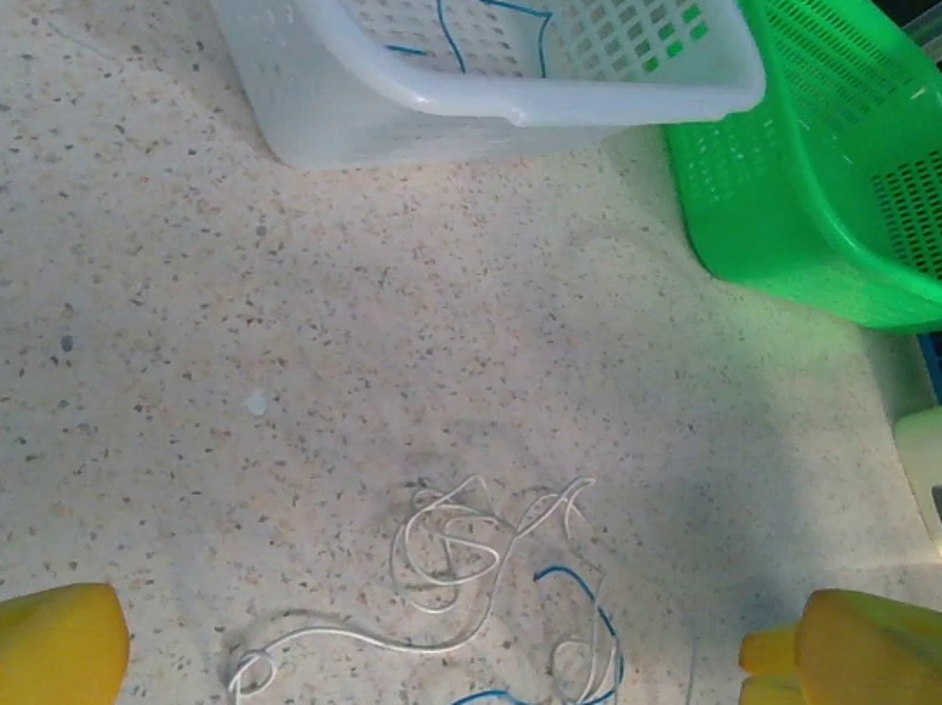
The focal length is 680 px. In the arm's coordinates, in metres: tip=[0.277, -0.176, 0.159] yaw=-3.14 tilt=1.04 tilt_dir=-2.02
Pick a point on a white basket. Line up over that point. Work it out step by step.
White basket: pixel (648, 42)
Going straight down, the gripper lands at: (169, 647)
Error right in the picture ≈ 0.173 m
Error up in the picture ≈ 0.303 m
Picture right, in the arm's axes = (cos(yaw), sin(yaw)) = (cos(-3.14), sin(-3.14)) = (-1.000, -0.002)
Picture up, in the arm's axes = (-sin(yaw), cos(yaw)) = (0.002, -1.000)
Move = error right × picture right + error up × picture up = 0.173 × (-1.000, -0.002) + 0.303 × (0.002, -1.000) = (-0.172, -0.303) m
New position = tip + move = (0.277, -0.176) + (-0.172, -0.303) = (0.105, -0.479) m
Length of the move = √((-0.172)² + (-0.303)²) = 0.348 m
Lined up to begin with (within 0.02 m)? 0.348 ≥ 0.02, so no
